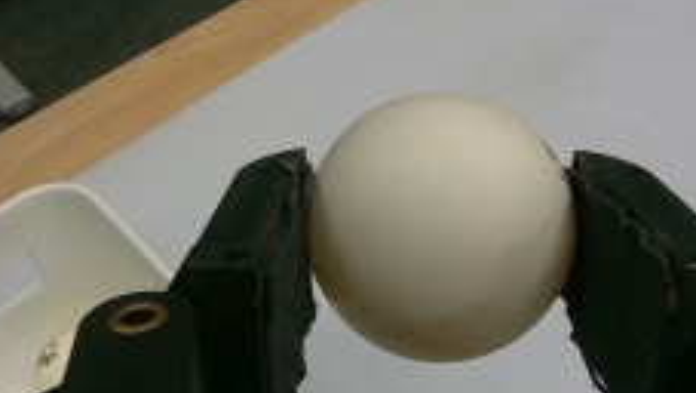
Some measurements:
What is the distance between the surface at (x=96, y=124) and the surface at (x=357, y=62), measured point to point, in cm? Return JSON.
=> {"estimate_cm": 18.0}
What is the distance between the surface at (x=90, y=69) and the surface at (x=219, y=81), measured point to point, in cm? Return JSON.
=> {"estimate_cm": 112.5}
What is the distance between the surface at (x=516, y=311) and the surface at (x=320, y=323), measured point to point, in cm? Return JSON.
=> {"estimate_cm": 23.1}
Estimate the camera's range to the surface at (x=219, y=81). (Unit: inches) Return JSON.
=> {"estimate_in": 18.6}
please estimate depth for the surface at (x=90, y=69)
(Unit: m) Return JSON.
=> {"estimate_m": 1.474}
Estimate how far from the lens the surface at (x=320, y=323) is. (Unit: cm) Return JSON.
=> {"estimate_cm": 31.5}
